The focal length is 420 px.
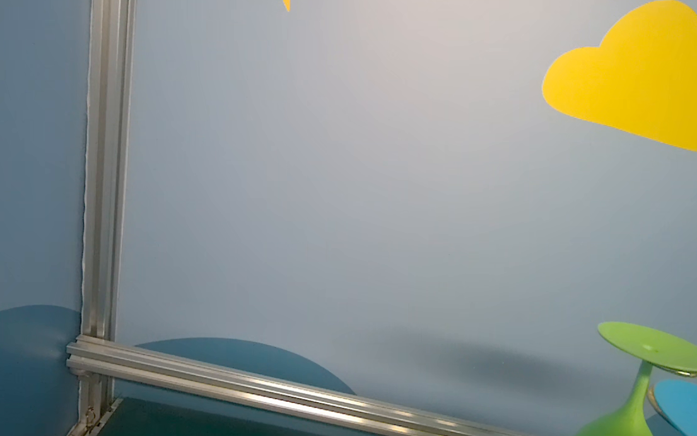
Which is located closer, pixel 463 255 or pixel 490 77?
pixel 490 77

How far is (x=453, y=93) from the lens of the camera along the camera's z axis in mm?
503

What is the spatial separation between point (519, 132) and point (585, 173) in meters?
0.096

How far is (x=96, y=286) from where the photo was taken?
519mm

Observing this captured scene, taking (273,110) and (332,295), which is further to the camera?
(332,295)

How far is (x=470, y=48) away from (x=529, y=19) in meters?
0.066

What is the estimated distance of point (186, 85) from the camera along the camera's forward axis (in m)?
0.498

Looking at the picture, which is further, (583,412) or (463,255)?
(583,412)

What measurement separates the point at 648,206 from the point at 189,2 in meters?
0.583

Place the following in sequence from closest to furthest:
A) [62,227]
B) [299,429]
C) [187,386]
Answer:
[62,227] → [187,386] → [299,429]

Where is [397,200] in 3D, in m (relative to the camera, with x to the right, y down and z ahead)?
(0.059, -0.016, 0.530)

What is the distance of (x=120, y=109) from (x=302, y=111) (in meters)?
0.207

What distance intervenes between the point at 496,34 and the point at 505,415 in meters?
0.474

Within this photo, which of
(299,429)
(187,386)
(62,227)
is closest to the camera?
(62,227)

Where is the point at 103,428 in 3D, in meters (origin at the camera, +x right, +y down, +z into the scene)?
(-0.311, 0.248, 0.511)

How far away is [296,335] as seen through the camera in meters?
0.570

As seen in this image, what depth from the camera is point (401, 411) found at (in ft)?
1.860

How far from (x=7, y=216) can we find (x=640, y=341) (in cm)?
55.2

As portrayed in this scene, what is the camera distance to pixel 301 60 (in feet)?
1.618

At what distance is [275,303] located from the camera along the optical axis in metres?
0.559

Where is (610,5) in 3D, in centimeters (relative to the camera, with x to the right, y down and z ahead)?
(28.0, -20.9, 48.4)

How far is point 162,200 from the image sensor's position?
52.7 centimetres

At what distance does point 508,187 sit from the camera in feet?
1.732
